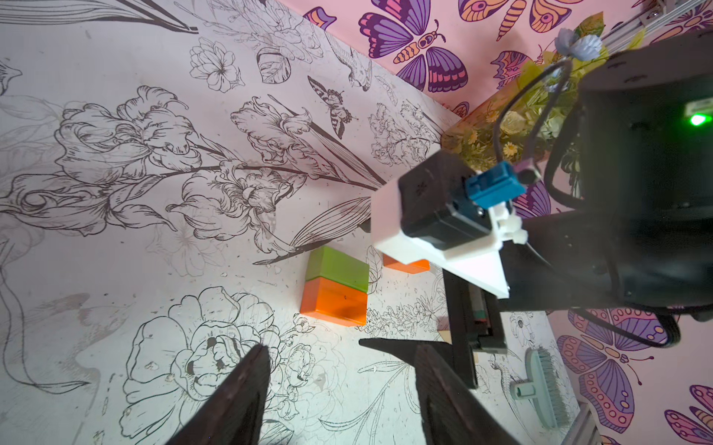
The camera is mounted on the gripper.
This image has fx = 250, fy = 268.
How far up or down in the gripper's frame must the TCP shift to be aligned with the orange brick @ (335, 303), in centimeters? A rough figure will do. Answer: It's 9 cm down.
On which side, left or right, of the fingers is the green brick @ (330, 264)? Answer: Left, that's it.
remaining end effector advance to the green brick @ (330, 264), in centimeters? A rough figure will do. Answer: 14 cm ahead.
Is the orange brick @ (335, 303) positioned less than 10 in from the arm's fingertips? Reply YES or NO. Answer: YES
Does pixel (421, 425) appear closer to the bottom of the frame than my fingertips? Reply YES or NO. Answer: YES.
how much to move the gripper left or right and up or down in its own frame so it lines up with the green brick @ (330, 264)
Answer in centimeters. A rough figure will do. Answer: Move 1 cm left and 6 cm down.
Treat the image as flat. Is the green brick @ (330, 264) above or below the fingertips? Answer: The green brick @ (330, 264) appears above the fingertips in the image.
